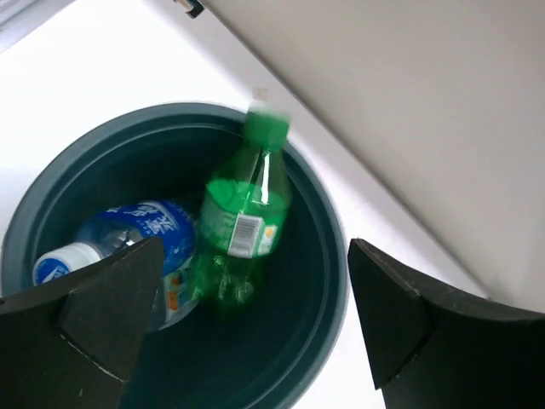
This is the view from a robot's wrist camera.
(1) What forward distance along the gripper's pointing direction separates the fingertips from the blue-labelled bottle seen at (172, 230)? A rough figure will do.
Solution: 7 centimetres
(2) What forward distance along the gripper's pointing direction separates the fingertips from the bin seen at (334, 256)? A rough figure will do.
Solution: 7 centimetres
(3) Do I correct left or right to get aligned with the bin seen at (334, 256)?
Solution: right
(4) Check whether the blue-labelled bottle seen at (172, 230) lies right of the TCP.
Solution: no
